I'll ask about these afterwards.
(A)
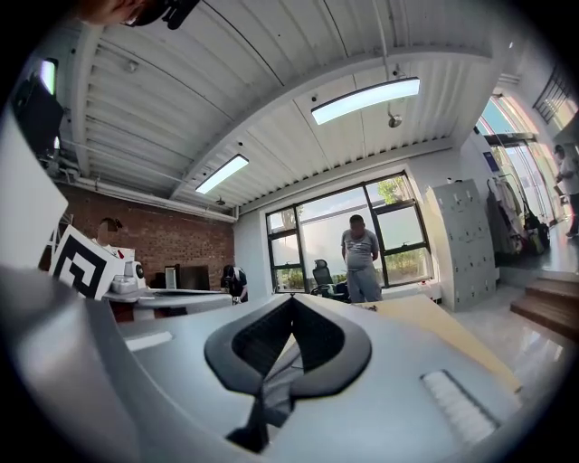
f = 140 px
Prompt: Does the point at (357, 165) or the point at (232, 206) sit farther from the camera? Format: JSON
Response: {"value": "point at (232, 206)"}

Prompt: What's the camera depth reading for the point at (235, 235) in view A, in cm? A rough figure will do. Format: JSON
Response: {"value_cm": 384}

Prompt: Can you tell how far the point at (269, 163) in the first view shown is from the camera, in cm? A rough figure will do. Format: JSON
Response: {"value_cm": 221}

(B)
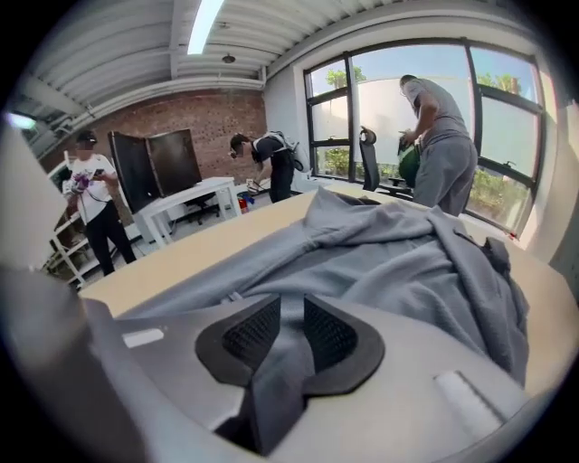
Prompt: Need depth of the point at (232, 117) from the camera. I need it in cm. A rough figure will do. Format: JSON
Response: {"value_cm": 222}

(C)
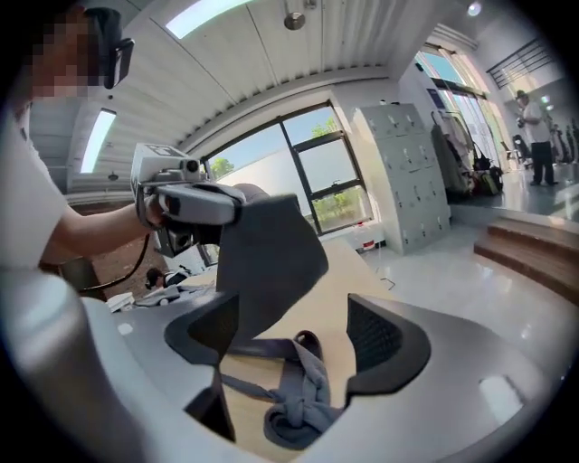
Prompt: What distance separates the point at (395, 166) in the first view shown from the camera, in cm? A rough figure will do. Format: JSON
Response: {"value_cm": 208}

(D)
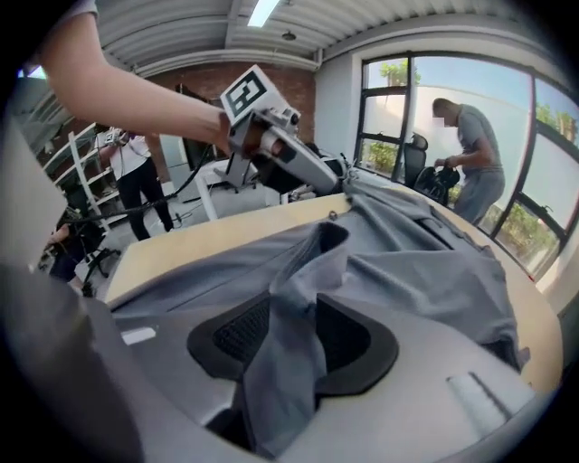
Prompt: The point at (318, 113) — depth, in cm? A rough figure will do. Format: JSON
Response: {"value_cm": 245}

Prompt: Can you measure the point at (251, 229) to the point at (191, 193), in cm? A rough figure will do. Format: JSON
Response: {"value_cm": 259}

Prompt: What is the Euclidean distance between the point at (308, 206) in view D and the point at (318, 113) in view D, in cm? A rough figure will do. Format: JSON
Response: {"value_cm": 335}

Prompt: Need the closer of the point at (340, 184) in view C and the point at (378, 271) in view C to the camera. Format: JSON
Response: {"value": "point at (378, 271) in view C"}

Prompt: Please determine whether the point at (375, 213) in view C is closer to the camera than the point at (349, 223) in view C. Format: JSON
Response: {"value": true}

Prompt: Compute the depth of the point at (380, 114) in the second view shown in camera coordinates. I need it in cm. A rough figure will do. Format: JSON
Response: {"value_cm": 132}

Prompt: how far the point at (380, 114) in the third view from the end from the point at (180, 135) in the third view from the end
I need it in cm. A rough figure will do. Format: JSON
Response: {"value_cm": 227}

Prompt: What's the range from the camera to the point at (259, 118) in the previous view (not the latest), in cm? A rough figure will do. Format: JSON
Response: {"value_cm": 179}

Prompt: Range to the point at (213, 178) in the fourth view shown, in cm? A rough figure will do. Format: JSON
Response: {"value_cm": 233}

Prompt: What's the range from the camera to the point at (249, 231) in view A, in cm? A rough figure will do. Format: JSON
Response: {"value_cm": 359}

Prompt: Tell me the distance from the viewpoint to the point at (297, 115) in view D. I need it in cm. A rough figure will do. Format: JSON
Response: {"value_cm": 15}

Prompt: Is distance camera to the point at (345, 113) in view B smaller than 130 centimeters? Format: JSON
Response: {"value": false}

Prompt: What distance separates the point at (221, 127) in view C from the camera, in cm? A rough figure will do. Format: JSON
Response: {"value_cm": 175}

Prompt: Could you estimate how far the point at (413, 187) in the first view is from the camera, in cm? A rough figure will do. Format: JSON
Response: {"value_cm": 199}

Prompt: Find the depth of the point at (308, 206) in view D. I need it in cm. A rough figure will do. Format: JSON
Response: {"value_cm": 30}

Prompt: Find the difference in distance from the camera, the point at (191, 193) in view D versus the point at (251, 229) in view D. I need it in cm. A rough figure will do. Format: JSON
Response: {"value_cm": 181}

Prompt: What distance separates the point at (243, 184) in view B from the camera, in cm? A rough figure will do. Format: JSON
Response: {"value_cm": 298}

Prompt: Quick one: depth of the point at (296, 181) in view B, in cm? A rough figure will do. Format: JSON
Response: {"value_cm": 276}

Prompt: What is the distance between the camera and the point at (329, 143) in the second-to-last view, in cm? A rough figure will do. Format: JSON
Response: {"value_cm": 194}

